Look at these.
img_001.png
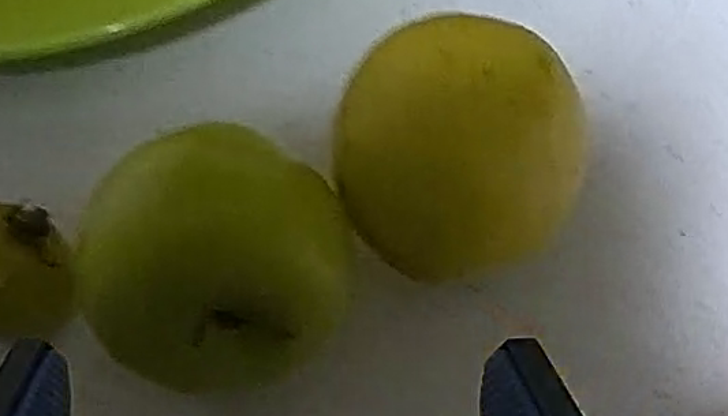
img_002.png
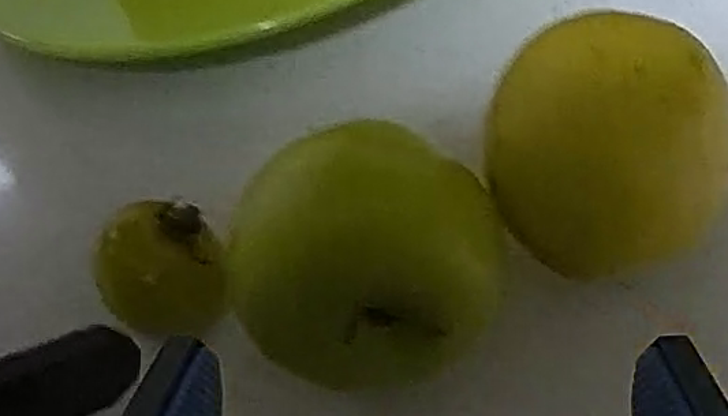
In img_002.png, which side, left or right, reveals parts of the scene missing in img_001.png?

left

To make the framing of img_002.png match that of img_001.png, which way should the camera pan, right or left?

right

